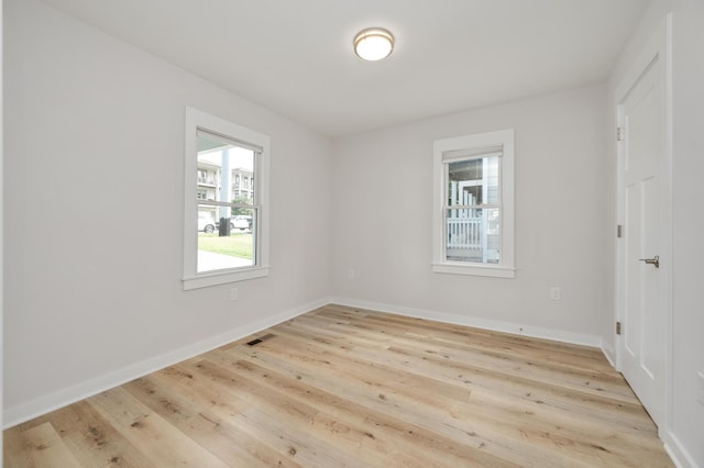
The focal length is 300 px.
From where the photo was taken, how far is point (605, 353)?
279 centimetres

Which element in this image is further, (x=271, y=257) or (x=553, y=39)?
(x=271, y=257)

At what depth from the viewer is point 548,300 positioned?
10.6ft

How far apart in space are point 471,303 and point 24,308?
12.7ft

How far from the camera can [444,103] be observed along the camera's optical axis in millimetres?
3461

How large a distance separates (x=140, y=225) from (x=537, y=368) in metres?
3.46

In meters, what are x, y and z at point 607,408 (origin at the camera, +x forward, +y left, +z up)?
(1.98, -1.67, -1.14)

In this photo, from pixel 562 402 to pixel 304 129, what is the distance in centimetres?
395

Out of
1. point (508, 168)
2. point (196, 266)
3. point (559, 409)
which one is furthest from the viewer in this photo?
point (508, 168)

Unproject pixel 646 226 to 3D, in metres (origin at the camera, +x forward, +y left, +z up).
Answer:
(2.03, -1.96, 0.05)

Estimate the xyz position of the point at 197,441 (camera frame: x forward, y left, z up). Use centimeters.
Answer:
(168, 85, -115)

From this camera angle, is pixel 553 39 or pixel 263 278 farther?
pixel 263 278

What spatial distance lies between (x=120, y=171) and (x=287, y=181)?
73.5 inches

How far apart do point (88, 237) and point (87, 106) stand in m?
0.93

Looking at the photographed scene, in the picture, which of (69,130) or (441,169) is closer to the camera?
(69,130)

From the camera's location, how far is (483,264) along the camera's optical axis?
3.61m

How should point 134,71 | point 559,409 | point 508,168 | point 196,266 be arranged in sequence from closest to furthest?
point 559,409
point 134,71
point 196,266
point 508,168

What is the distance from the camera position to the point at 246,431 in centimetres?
177

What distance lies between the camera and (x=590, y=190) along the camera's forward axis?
3.03m

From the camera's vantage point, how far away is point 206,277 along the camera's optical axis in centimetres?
291

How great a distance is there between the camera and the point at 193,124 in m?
2.79

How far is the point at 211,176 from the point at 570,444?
341 centimetres

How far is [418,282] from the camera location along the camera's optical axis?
13.1 feet
